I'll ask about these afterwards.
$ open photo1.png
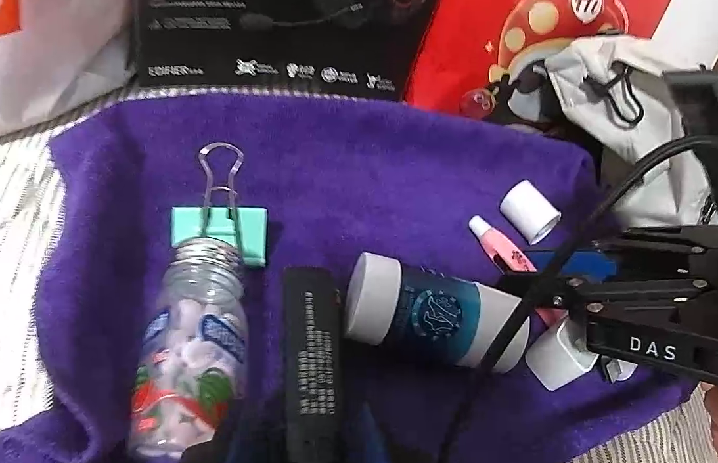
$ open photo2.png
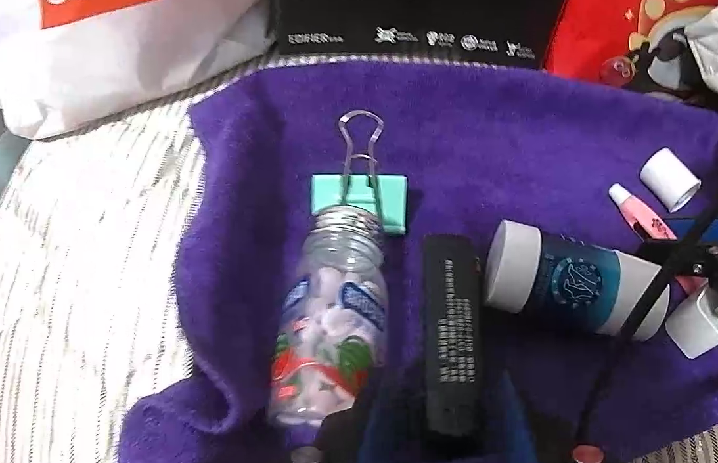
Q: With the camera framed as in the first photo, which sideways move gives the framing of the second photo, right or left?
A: left
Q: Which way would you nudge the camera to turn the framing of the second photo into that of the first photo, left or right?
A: right
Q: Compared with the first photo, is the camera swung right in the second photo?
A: no
